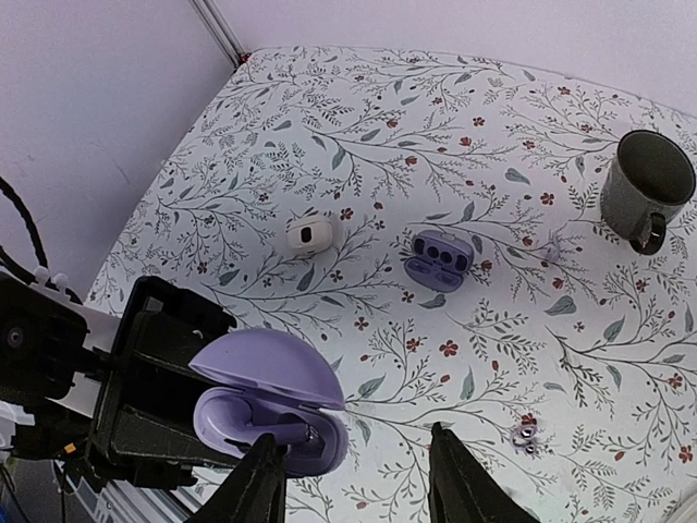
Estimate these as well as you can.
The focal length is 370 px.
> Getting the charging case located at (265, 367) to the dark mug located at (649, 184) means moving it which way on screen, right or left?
right
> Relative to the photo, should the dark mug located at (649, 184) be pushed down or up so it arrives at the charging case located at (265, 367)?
down
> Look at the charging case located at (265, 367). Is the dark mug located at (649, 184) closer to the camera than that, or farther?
farther
